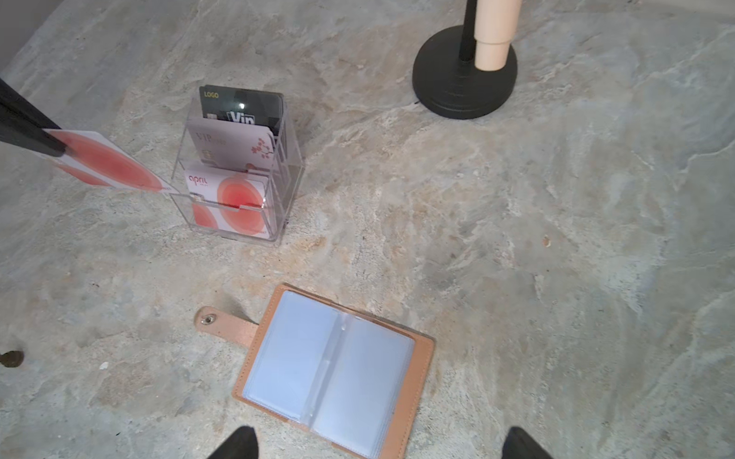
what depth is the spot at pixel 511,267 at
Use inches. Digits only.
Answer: 11.4
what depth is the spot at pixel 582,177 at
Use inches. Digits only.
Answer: 12.5
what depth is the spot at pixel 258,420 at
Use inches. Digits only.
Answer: 10.5
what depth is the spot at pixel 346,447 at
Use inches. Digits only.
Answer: 9.7
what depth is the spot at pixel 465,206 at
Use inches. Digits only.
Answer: 12.7
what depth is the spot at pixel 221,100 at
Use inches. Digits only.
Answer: 12.6
